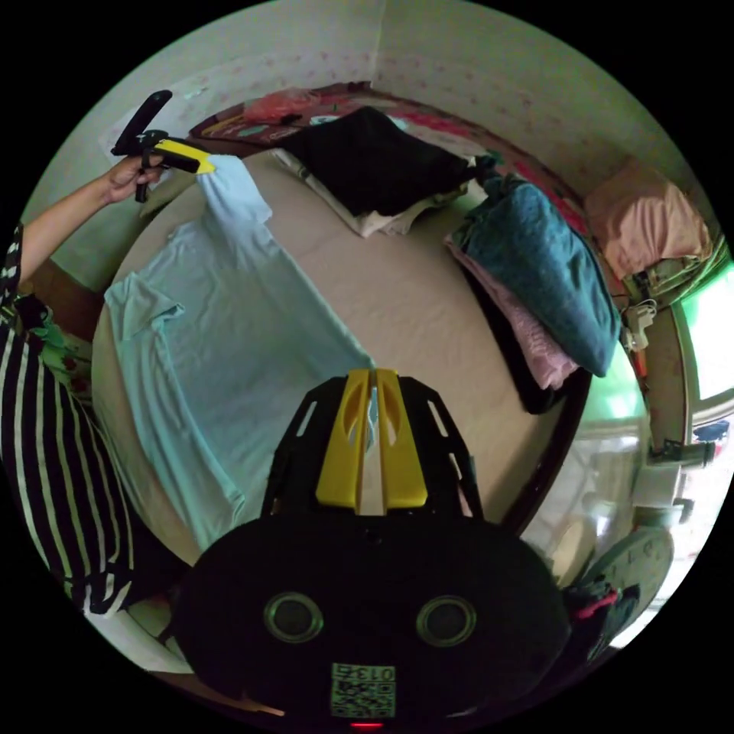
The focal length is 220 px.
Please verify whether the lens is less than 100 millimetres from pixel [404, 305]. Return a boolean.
false
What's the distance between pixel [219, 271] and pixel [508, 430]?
approximately 474 millimetres
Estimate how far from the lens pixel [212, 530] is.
approximately 185 millimetres
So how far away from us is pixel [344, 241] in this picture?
approximately 287 millimetres
